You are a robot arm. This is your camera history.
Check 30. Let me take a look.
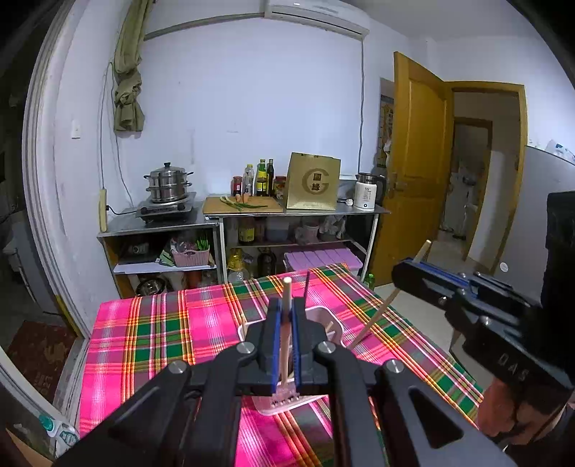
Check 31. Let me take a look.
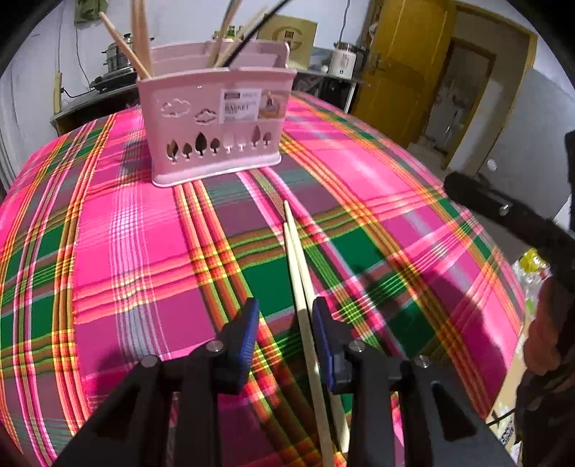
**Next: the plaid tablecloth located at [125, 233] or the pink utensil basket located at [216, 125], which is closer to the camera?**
That would be the plaid tablecloth.

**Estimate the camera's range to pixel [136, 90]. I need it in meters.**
The depth is 0.72 m.

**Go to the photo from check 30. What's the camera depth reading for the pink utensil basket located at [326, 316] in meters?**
Looks like 0.35 m.

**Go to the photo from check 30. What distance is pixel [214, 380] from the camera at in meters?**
Maybe 0.06 m.

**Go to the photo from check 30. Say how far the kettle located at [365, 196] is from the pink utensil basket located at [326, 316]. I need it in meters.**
approx 1.15 m

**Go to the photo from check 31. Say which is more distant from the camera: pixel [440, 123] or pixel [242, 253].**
I think pixel [440, 123].

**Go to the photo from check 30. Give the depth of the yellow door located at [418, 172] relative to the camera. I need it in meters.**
About 1.44 m from the camera.

